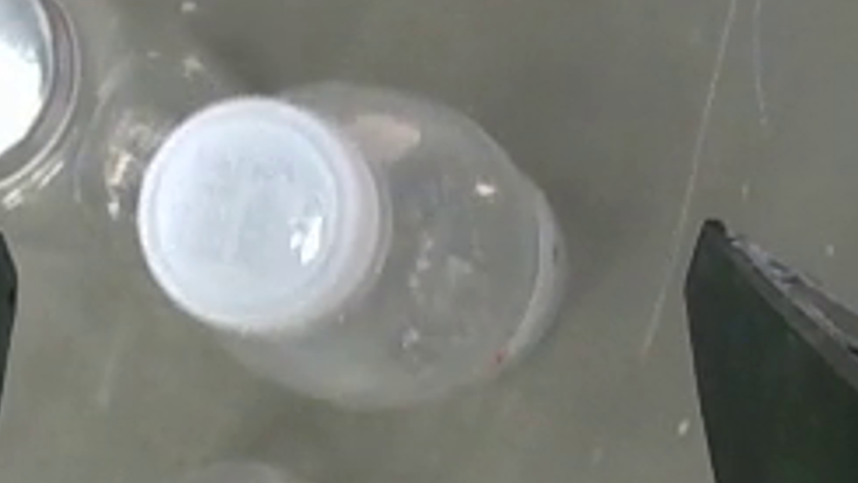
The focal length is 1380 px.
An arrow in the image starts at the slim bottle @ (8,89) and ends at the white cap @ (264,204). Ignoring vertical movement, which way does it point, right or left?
right
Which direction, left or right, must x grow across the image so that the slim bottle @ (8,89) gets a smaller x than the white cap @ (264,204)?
right
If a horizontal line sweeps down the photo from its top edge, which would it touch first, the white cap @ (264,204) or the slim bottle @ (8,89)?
the slim bottle
